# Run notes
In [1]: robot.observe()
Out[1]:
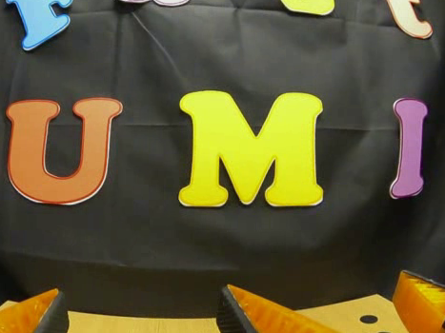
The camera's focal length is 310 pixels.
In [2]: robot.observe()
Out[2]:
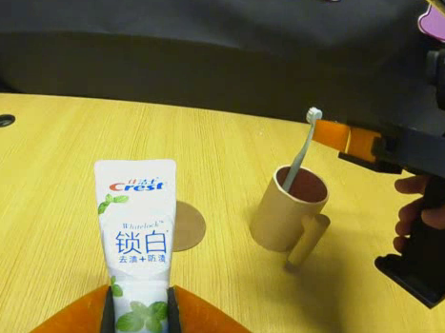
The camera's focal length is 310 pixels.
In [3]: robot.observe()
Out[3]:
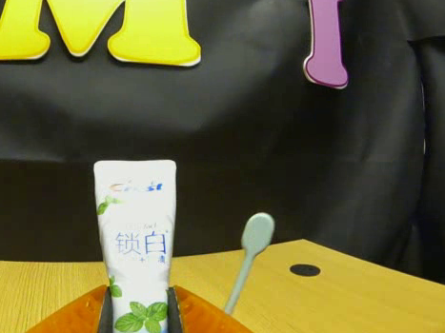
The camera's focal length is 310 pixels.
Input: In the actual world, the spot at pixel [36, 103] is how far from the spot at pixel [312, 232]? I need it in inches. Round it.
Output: I'd say 25 inches.
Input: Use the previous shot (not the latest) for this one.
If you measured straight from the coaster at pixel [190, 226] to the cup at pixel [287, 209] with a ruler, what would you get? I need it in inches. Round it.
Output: I get 5 inches.
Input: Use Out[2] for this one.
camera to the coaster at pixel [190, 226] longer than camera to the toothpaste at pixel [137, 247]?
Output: Yes
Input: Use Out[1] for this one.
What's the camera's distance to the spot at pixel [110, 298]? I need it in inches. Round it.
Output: It's about 24 inches away.
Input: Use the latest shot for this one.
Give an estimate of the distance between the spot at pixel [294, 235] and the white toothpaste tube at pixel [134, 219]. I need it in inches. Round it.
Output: Somewhere around 23 inches.
